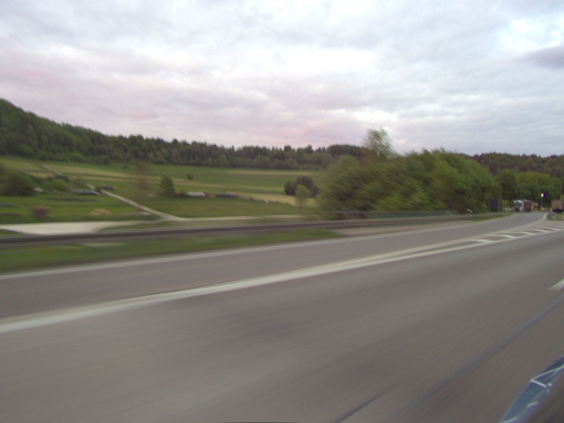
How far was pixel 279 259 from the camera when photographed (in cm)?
972

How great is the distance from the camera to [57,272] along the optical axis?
7.43 metres

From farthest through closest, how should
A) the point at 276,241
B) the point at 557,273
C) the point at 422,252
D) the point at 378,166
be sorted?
the point at 378,166, the point at 276,241, the point at 422,252, the point at 557,273

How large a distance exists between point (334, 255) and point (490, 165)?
221ft

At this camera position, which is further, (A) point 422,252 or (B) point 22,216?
(B) point 22,216

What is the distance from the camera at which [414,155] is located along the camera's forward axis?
5114 centimetres

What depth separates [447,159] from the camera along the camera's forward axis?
5484cm

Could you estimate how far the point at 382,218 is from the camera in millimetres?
22209

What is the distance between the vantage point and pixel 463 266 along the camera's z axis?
9.08 m

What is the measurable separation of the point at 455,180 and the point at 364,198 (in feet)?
41.1

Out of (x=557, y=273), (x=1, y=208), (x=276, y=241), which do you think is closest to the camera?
(x=557, y=273)

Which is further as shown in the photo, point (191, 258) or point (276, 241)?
point (276, 241)

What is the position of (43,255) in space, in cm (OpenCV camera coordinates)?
(-607, 107, 856)

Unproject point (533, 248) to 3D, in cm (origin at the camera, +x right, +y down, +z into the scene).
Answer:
(936, 133, 1366)

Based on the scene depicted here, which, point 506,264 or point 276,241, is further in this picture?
point 276,241

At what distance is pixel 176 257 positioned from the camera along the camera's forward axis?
9.87 meters

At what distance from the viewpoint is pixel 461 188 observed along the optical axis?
169ft

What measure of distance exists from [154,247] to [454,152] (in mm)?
54060

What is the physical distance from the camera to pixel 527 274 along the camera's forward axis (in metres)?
8.37

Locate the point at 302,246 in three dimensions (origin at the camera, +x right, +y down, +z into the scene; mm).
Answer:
(777, 1244, 13165)

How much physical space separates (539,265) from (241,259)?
7796 millimetres

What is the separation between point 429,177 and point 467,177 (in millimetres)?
5588

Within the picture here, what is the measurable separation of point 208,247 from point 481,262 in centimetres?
822
